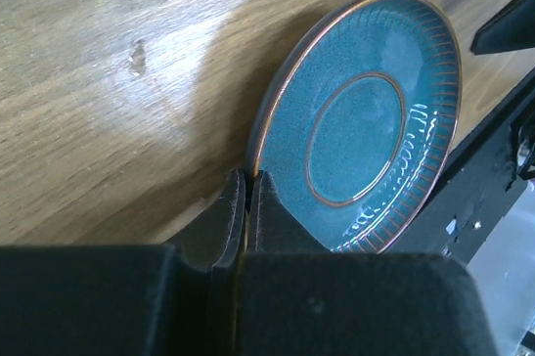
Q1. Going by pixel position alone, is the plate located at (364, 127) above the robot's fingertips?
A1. Yep.

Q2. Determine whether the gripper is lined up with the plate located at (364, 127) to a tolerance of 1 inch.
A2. Nope

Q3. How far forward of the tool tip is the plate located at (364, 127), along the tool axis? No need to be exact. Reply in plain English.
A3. Along the tool axis, the plate located at (364, 127) sits beyond the tool tip by 4 centimetres.

